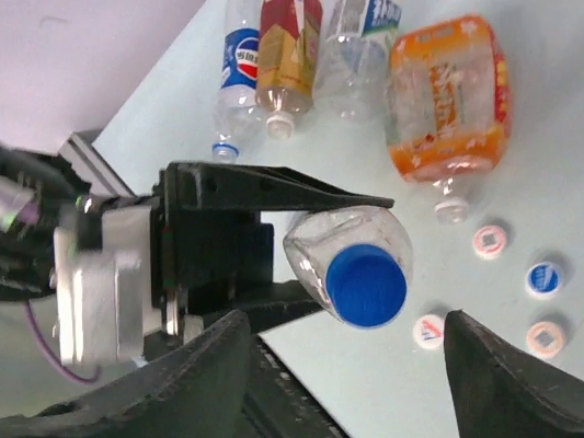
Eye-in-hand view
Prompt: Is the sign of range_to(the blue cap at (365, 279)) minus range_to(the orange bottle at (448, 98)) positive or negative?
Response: negative

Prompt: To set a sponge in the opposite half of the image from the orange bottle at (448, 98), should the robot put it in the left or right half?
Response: left

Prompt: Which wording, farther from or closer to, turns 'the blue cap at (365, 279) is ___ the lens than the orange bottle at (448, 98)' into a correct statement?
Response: closer to

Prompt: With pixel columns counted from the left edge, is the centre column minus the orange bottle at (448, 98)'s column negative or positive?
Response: negative

